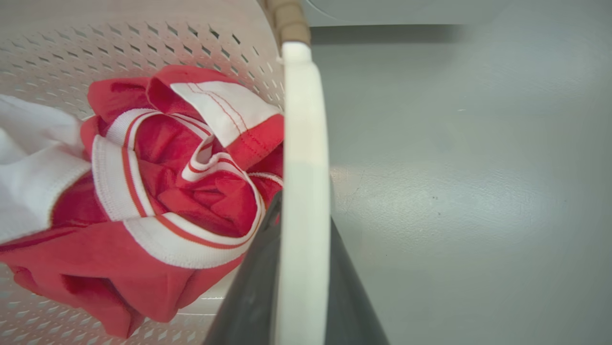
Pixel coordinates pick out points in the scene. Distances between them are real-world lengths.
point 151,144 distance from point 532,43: 31.5 centimeters
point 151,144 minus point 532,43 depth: -5.5 centimeters
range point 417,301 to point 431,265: 3.5 centimeters
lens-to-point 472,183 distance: 20.6 centimeters
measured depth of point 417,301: 20.8 centimeters
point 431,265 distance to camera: 21.1 centimeters
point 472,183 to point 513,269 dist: 8.2 centimeters
